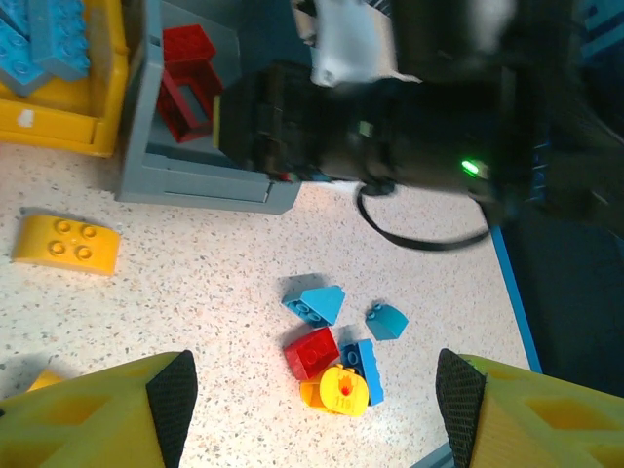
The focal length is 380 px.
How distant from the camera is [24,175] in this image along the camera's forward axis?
0.899ft

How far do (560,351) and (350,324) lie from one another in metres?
0.492

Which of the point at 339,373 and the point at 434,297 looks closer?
the point at 339,373

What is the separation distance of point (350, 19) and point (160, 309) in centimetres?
25.1

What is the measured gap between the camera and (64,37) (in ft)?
0.916

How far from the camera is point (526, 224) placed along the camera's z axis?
0.731 m

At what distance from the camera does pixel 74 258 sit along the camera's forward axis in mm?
262

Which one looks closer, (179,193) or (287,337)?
(179,193)

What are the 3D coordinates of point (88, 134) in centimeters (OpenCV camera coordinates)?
(-16.3, -7.2, 27.4)

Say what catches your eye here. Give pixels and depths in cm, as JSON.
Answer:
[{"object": "yellow brick", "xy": [66, 244], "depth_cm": 26.2}]

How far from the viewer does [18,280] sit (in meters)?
0.254

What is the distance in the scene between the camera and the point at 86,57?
29.8 centimetres

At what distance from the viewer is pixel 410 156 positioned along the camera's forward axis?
0.586 ft

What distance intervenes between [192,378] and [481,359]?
0.068 meters

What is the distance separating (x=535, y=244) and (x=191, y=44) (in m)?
0.678

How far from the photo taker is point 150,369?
78mm

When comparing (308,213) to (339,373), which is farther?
(308,213)

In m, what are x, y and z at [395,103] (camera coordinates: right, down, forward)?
(0.041, -0.063, 0.185)
